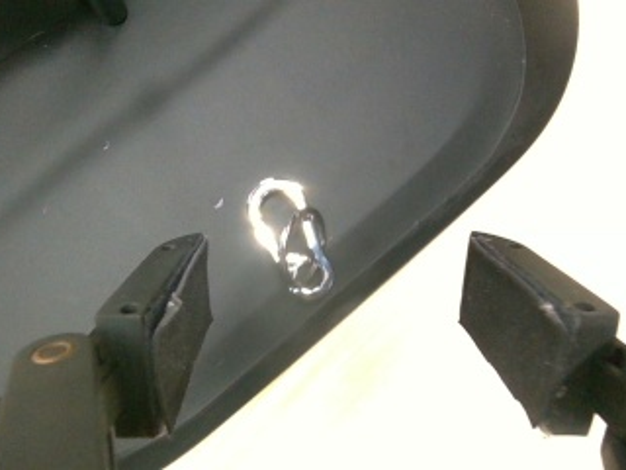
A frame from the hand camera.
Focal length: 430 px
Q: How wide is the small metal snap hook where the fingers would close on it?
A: 0.024 m
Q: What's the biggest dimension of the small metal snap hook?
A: 0.048 m
